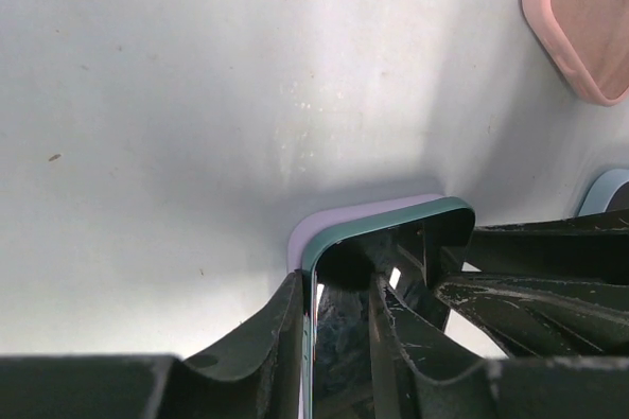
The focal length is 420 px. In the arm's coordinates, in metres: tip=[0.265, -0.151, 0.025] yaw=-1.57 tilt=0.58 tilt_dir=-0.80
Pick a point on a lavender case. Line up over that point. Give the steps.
Lavender case: pixel (308, 231)
Going straight down, the gripper lands at: (338, 283)
Offset right in the picture ≈ -0.007 m
Offset up in the picture ≈ 0.018 m
Picture right, in the arm's axes = (cos(yaw), sin(yaw)) = (cos(-1.57), sin(-1.57)) = (0.001, -1.000)
Picture up, in the arm's axes = (-sin(yaw), cos(yaw)) = (1.000, 0.001)
Move = offset right × picture right + offset up × picture up = -0.007 × (0.001, -1.000) + 0.018 × (1.000, 0.001) = (0.018, 0.007) m
Goal = tip + move = (0.265, -0.151) + (0.018, 0.007) = (0.283, -0.144) m
Distance to move = √(0.018² + 0.007²) = 0.019 m
Lined up to begin with (within 0.02 m)? 0.019 < 0.02, so yes
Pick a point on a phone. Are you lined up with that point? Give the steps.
Phone: pixel (342, 385)
Going straight down, the gripper lands at: (338, 283)
Offset right in the picture ≈ 0.002 m
Offset up in the picture ≈ -0.056 m
Picture right, in the arm's axes = (cos(yaw), sin(yaw)) = (cos(-1.57), sin(-1.57)) = (0.001, -1.000)
Picture up, in the arm's axes = (-sin(yaw), cos(yaw)) = (1.000, 0.001)
Move = offset right × picture right + offset up × picture up = 0.002 × (0.001, -1.000) + (-0.056) × (1.000, 0.001) = (-0.056, -0.002) m
Goal = tip + move = (0.265, -0.151) + (-0.056, -0.002) = (0.209, -0.153) m
Distance to move = √((-0.056)² + (-0.002)²) = 0.056 m
Lined up (within 0.02 m)? 0.056 ≥ 0.02, so no
